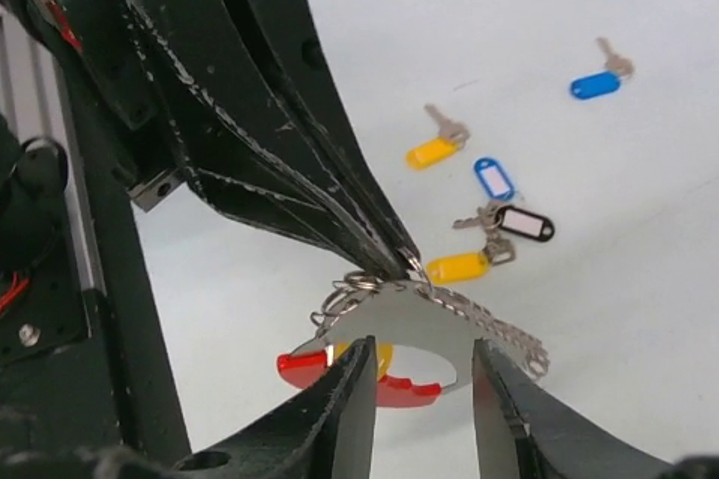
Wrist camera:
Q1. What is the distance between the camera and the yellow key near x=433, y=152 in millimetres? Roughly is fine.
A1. I'd say 502 millimeters.

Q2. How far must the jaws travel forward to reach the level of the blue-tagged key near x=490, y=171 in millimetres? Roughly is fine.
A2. Roughly 302 millimeters ahead of the tips.

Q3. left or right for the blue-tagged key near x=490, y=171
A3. Going by the photo, right.

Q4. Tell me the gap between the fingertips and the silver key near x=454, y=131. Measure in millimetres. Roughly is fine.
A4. About 395 millimeters straight-line.

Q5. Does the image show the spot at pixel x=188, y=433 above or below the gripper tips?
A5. The spot at pixel x=188, y=433 appears below the gripper tips in the image.

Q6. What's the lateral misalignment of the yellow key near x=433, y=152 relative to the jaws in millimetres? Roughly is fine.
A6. About 5 millimeters right, I think.

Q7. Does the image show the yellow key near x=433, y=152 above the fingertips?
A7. Yes.

